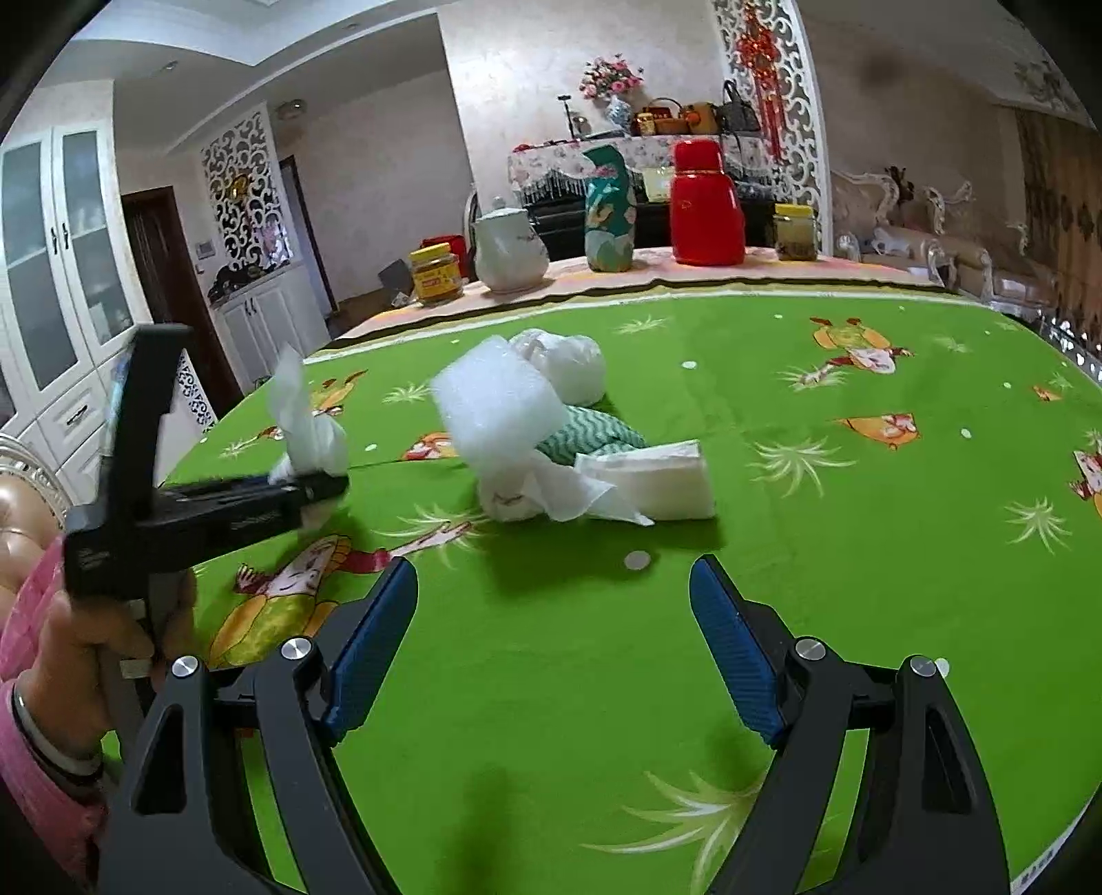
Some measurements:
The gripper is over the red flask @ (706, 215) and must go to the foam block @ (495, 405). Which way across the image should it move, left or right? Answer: left
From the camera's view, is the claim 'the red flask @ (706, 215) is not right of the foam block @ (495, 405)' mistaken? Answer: yes
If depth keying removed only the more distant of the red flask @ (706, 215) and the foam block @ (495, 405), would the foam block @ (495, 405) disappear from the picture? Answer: no
